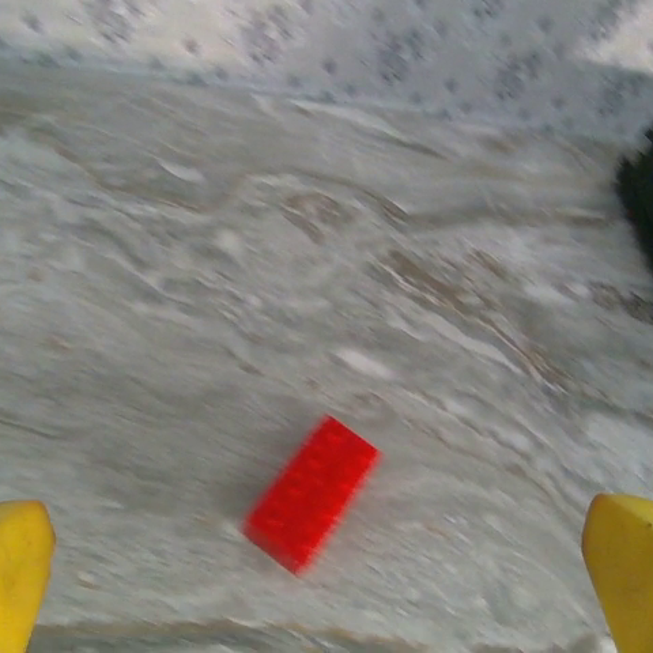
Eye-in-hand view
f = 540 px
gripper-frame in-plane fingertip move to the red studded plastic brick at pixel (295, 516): 1cm left; 9cm down.
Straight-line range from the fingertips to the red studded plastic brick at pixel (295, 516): 13cm.
